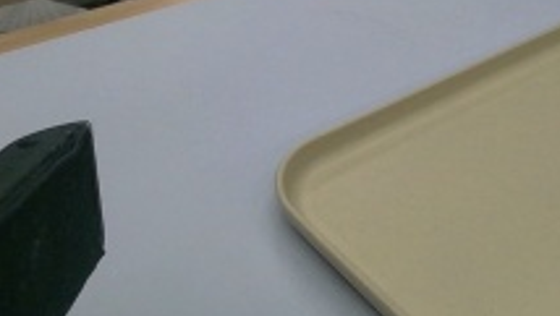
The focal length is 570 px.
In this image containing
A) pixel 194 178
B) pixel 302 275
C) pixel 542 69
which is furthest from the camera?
pixel 542 69

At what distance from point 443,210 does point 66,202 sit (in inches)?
6.80

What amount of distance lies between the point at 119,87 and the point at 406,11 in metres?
0.202

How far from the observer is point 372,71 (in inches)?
12.83

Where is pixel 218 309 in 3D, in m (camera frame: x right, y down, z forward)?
(-0.021, 0.052, 0.200)

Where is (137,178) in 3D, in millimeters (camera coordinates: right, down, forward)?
(-65, 9, 263)

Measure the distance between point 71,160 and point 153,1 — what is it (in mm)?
449

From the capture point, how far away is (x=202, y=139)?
28.5cm

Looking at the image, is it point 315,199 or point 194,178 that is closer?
point 315,199

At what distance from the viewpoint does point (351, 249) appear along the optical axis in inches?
8.45

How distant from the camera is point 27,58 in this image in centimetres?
37.7

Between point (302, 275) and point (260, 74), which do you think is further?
point (260, 74)

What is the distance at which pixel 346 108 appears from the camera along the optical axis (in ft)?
0.970

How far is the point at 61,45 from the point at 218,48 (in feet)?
0.369

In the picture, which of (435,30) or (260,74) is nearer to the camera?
(260,74)

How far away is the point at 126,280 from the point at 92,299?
1.3 centimetres

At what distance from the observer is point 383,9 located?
1.306 feet

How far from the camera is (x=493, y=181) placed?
0.239m

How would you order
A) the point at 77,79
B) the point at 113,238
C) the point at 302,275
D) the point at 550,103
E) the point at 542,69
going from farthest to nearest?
the point at 77,79 → the point at 542,69 → the point at 550,103 → the point at 113,238 → the point at 302,275

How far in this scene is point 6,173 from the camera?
76 mm

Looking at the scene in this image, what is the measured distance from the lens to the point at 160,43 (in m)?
0.381

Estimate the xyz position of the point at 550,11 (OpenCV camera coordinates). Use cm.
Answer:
(18.4, -9.9, 37.2)

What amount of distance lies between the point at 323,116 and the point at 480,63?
3.57 inches
